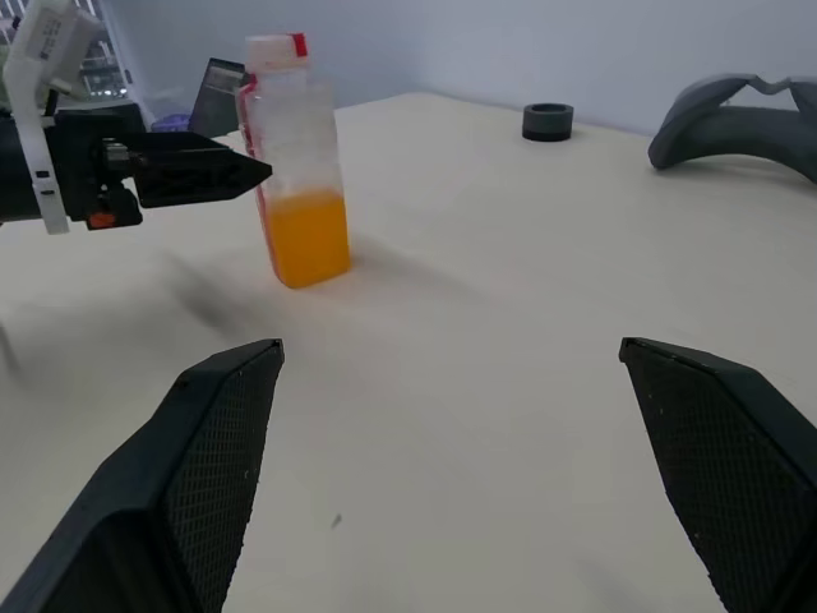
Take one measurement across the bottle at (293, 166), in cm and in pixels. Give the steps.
Real size: about 16.2 cm
Endpoints: (276, 36), (309, 284)
Apparent size = sqrt((309 - 276)^2 + (284 - 36)^2) = 250 px
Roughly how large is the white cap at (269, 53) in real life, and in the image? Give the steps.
Real size: about 3.5 cm
Endpoints: (247, 56), (307, 49)
Apparent size = sqrt((307 - 247)^2 + (56 - 49)^2) = 60 px
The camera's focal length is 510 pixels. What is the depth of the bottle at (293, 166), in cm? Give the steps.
Distance from the camera = focal length * real size / apparent size = 510 * 16.2 / 250 = 33.0 cm
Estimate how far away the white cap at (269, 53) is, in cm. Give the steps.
Distance from the camera = focal length * real size / apparent size = 510 * 3.5 / 60 = 29.8 cm
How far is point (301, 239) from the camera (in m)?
0.351
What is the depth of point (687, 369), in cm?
8.0
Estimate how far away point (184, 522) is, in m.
0.061
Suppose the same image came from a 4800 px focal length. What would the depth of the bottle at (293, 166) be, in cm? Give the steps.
Distance from the camera = focal length * real size / apparent size = 4800 * 16.2 / 250 = 311.0 cm
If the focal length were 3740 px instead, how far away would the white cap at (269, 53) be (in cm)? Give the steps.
Distance from the camera = focal length * real size / apparent size = 3740 * 3.5 / 60 = 218.2 cm
